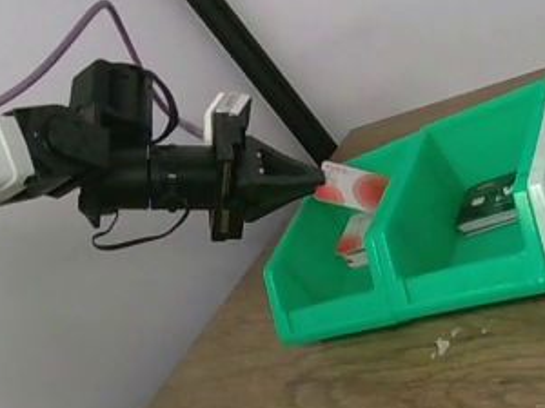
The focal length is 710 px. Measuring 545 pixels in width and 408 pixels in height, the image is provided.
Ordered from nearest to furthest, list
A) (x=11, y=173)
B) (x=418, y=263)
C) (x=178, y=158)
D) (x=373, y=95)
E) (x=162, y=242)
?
(x=11, y=173)
(x=418, y=263)
(x=178, y=158)
(x=162, y=242)
(x=373, y=95)

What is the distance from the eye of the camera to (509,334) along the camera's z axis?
48.5 cm

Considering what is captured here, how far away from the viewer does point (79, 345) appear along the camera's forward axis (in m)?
0.775

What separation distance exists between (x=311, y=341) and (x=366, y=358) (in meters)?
0.078

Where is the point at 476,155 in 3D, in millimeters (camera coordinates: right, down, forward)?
(175, -41, 618)

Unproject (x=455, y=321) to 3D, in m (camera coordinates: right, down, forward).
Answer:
(0.136, 0.089, 0.531)

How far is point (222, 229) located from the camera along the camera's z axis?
2.051ft

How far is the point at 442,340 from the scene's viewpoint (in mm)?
523

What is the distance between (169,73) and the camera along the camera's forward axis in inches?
35.53

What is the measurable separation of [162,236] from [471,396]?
0.480 metres

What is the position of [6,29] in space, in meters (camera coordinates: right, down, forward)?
(-0.294, -0.192, 0.781)

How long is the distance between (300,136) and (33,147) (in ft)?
1.749

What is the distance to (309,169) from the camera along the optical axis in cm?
63.8

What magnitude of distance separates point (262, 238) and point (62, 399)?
337 millimetres

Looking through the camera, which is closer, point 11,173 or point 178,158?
point 11,173

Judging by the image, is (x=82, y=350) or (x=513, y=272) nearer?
(x=513, y=272)

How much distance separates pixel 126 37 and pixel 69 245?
26.6 centimetres

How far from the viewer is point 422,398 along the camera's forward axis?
0.489 m

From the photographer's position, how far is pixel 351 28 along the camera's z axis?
861 mm

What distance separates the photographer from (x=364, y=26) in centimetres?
84.9

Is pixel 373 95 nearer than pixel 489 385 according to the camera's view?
No

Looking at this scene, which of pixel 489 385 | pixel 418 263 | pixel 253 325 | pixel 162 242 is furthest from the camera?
pixel 162 242

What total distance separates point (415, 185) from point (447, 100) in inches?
12.15
